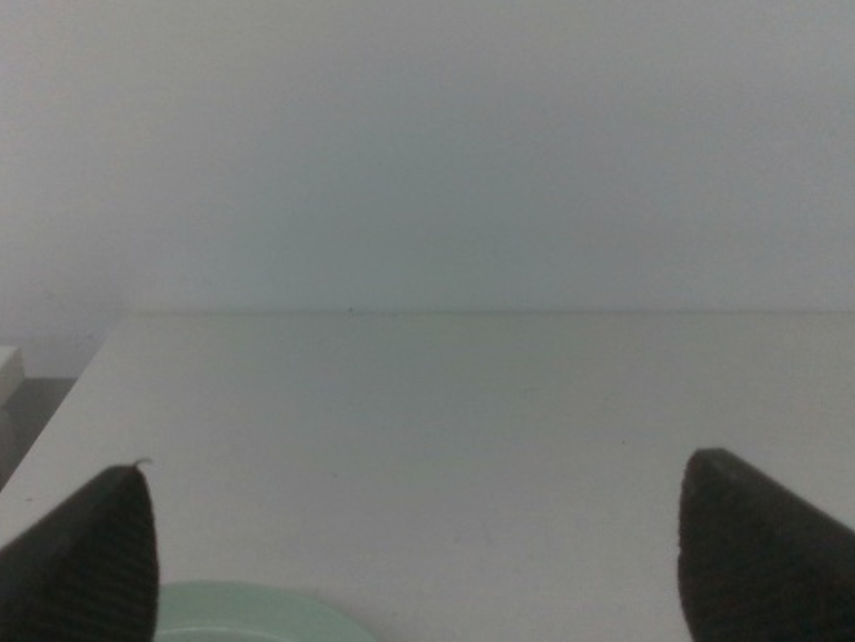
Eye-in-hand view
how far till the fingertips are even with the green bowl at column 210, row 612
I need it in cm. Number only. Answer: 19.9
Work out how much the end effector should move sideways and vertically to point at the green bowl. I need it in cm. Number only. Positive means right and down. Answer: -8.1, 18.6
